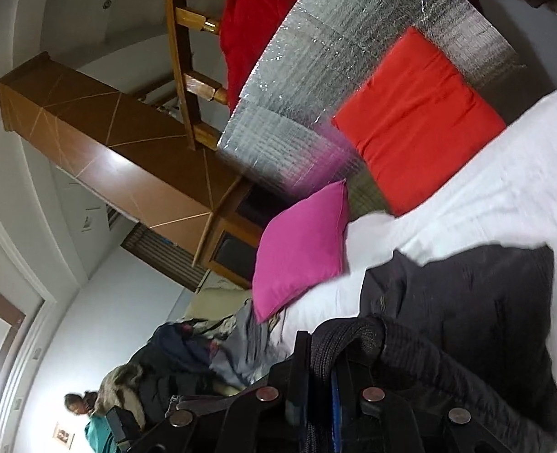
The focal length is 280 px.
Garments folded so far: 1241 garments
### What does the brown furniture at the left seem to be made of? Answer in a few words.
Brown wood

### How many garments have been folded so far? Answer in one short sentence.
So far, 1241 garments have been folded.

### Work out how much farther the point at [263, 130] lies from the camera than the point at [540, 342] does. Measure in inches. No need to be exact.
32 inches.

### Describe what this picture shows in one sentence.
A tilted, wide-angle view of a room shows dark clothing and bright cushions on a white-covered surface, with wooden furniture and a pile of clothes in the background.

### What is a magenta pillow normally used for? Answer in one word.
Resting

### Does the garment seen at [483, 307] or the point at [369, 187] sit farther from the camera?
The point at [369, 187].

